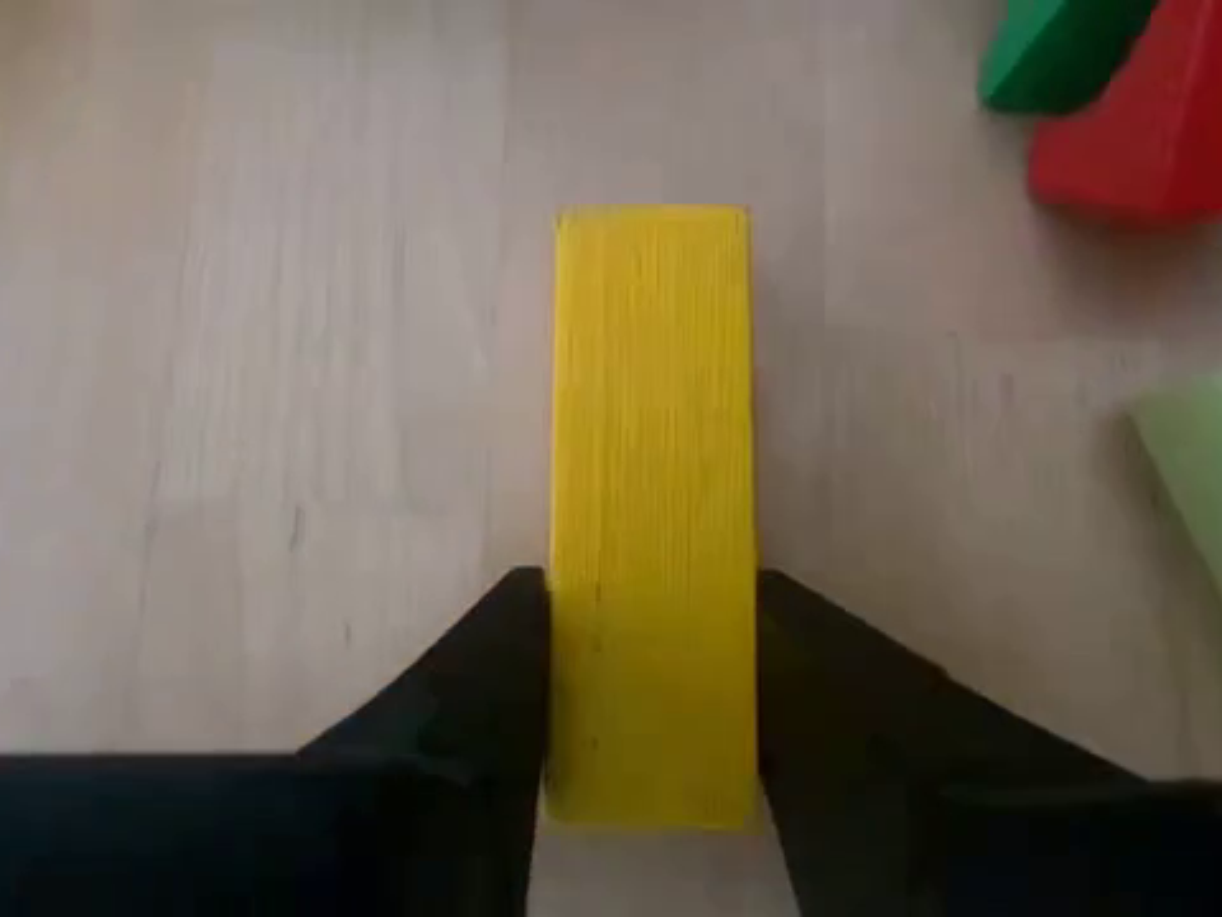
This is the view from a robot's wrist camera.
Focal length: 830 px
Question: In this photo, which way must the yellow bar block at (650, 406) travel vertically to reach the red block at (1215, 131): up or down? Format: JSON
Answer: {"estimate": "up"}

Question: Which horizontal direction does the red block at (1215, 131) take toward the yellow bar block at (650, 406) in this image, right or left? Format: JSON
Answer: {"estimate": "left"}

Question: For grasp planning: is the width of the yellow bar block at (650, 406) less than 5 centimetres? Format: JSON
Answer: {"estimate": true}

